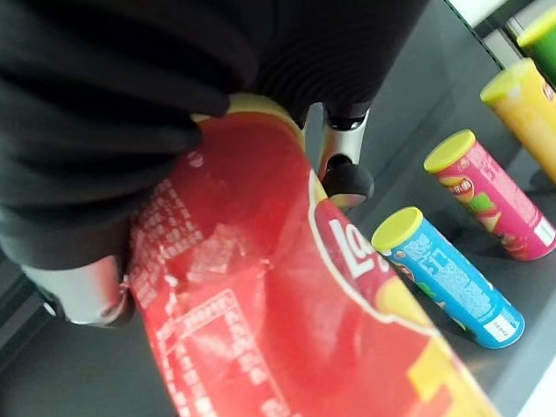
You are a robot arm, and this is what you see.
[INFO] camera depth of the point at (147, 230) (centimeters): 7.6
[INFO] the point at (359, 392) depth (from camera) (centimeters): 5.9
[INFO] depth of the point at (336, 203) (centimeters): 12.8
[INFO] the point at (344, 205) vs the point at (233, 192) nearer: point at (233, 192)
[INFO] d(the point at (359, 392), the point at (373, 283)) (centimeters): 2.4
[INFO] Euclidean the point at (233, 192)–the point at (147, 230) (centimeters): 2.7
